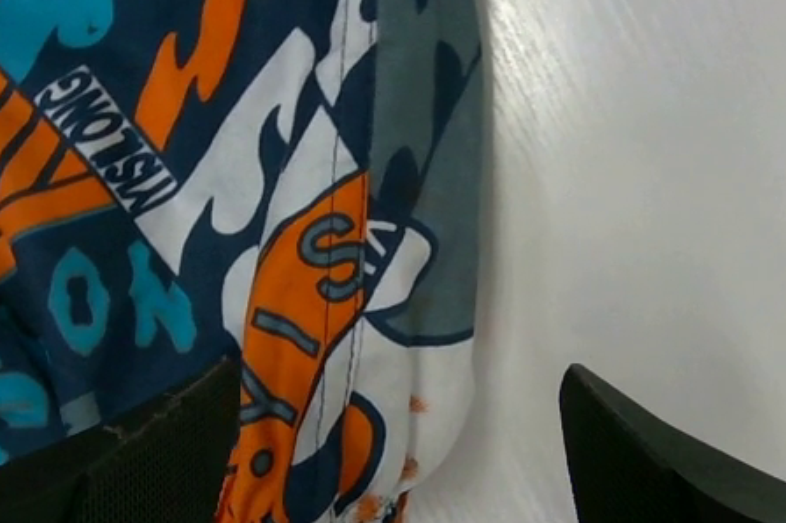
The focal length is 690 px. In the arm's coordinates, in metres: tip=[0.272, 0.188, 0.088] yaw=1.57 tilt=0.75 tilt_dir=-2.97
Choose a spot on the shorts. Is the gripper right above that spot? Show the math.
Shorts: pixel (162, 139)
Going straight down, the gripper lands at: (410, 348)
Error right in the picture ≈ -0.079 m
Error up in the picture ≈ 0.056 m
Picture right, in the arm's axes = (cos(yaw), sin(yaw)) = (cos(1.57), sin(1.57)) = (0.001, 1.000)
Picture up, in the arm's axes = (-sin(yaw), cos(yaw)) = (-1.000, 0.001)
Move = error right × picture right + error up × picture up = -0.079 × (0.001, 1.000) + 0.056 × (-1.000, 0.001) = (-0.056, -0.079) m
Goal = tip + move = (0.272, 0.188) + (-0.056, -0.079) = (0.216, 0.109) m
Distance to move = √((-0.056)² + (-0.079)²) = 0.097 m
Lined up (within 0.02 m)? 0.097 ≥ 0.02, so no
